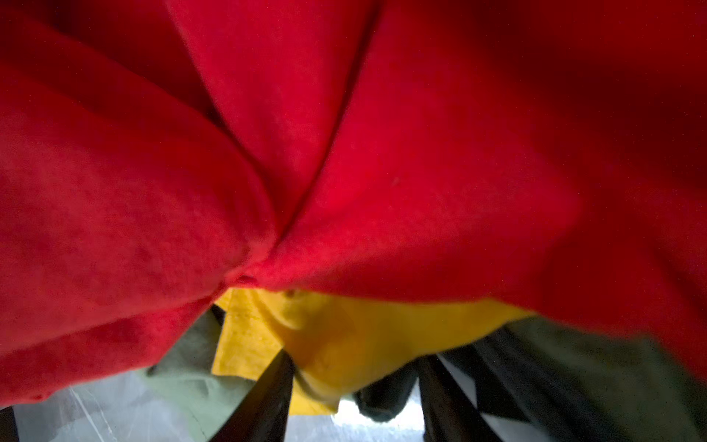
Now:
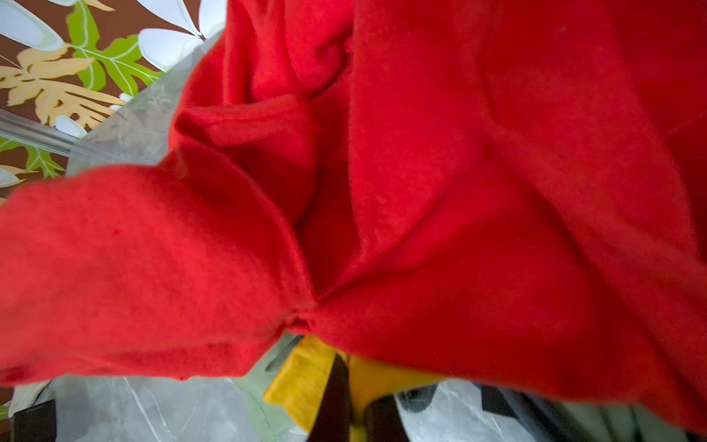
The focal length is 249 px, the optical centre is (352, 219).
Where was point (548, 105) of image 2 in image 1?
out of view
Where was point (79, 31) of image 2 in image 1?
out of view
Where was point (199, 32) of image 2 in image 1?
out of view
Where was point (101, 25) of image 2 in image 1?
out of view
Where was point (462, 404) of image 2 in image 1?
hidden
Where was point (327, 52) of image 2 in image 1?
out of view
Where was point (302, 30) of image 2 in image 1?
out of view
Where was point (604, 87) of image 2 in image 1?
out of view
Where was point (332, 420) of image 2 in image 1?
on the gripper
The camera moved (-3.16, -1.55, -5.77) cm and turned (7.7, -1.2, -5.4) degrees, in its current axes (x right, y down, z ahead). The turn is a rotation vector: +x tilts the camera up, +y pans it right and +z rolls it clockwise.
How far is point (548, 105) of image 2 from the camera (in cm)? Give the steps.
Match in image 1: out of view, so can't triangulate
Depth by eye ≈ 8.7 cm
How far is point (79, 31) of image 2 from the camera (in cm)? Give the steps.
Match in image 1: out of view, so can't triangulate
Depth by eye ≈ 38.4 cm
